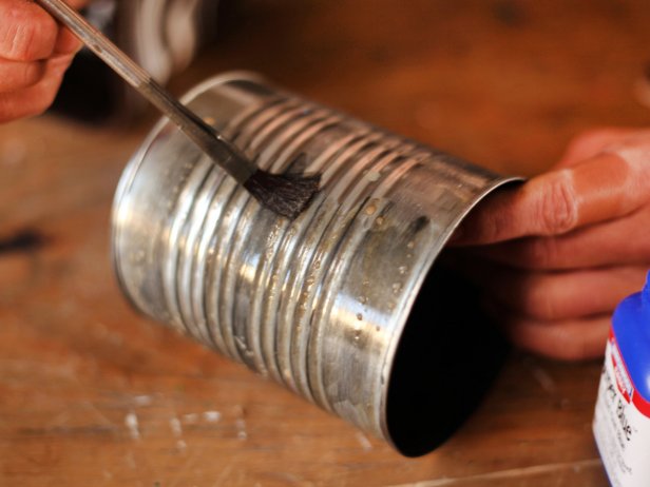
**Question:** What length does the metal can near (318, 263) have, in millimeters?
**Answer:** 115 mm

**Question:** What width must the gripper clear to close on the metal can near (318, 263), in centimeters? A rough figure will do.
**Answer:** 8 cm

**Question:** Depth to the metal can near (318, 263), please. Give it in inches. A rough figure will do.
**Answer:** 13 in

